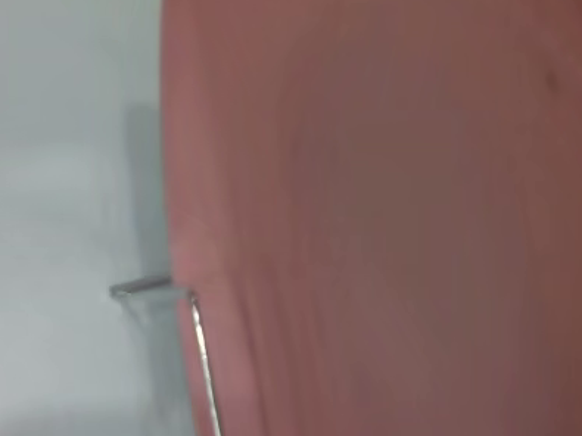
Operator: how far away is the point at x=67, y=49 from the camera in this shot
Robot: approximately 33.4 centimeters
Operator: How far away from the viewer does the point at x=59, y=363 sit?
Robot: approximately 30.9 centimeters
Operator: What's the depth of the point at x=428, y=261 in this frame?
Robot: approximately 19.9 centimeters
